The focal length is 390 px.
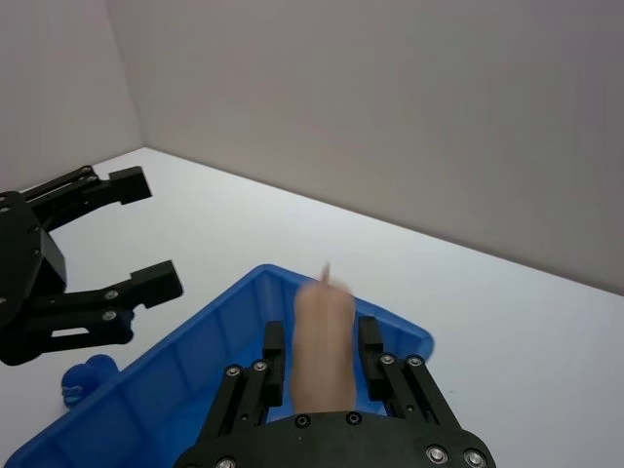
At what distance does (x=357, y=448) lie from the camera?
0.104m

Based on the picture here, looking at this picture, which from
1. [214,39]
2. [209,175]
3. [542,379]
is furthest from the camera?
[209,175]

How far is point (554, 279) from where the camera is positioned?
0.432m

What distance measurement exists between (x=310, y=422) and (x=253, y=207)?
512 mm

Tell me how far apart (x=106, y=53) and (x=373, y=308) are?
728mm

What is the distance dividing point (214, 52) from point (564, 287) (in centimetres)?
58.3

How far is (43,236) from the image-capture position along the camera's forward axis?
0.176m

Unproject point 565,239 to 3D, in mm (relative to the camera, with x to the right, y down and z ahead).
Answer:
(282, 6, 423)

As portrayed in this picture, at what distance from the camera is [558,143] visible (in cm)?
38.5

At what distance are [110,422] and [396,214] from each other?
415 mm

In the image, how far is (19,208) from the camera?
0.602 feet

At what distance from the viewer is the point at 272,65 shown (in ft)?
1.804

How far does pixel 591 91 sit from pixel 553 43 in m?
0.056

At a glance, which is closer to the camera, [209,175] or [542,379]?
[542,379]

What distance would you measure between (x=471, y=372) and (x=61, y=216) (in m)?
0.340

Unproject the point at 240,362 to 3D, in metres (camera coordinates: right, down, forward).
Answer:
(-0.065, 0.119, 0.356)

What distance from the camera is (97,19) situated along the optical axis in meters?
0.697

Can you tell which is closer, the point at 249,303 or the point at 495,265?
the point at 249,303

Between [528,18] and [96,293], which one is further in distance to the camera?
[528,18]

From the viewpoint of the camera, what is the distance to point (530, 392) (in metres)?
0.324

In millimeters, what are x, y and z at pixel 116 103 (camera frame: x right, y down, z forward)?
(-396, -266, 777)

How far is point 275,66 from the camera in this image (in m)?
0.549

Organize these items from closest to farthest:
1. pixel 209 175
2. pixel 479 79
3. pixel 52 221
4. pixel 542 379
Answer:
pixel 52 221, pixel 542 379, pixel 479 79, pixel 209 175
